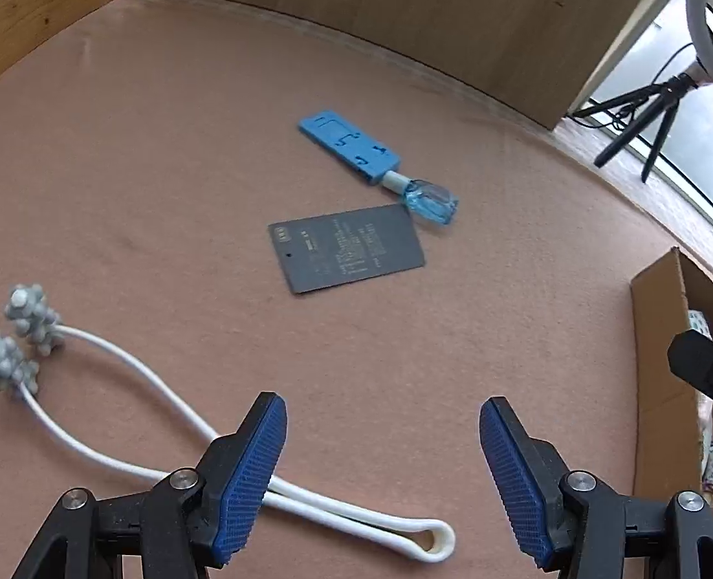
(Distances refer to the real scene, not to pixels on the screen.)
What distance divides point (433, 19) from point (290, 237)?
13.45 inches

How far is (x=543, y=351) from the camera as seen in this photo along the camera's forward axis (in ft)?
0.83

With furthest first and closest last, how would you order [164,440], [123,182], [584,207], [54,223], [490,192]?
[584,207] → [490,192] → [123,182] → [54,223] → [164,440]

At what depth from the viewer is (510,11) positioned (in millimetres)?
352

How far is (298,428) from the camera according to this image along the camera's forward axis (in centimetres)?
18.2

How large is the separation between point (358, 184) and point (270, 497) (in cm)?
20.7

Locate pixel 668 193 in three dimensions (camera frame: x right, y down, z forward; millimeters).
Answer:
(548, -176, 533)

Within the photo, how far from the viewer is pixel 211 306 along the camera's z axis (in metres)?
0.20

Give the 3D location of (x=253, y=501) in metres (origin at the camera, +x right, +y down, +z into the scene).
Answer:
(-0.026, 0.051, 0.085)

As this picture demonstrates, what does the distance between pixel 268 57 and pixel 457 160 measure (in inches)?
8.06

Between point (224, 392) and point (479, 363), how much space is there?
5.81 inches

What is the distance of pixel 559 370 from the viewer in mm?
249

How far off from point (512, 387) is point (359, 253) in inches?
5.00

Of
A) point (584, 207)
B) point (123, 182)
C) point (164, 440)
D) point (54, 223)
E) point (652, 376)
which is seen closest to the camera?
point (164, 440)

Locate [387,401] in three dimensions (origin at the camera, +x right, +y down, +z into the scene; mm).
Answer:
(16, 59, 203)

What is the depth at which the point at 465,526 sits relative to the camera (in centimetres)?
17.8

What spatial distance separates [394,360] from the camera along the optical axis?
216 mm

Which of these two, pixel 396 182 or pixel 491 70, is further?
pixel 491 70

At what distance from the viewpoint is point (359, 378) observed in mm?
205

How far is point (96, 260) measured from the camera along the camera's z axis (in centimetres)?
18.8

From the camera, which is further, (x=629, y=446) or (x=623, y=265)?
(x=623, y=265)

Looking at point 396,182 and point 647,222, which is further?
point 647,222

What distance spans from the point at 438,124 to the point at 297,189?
0.17 metres
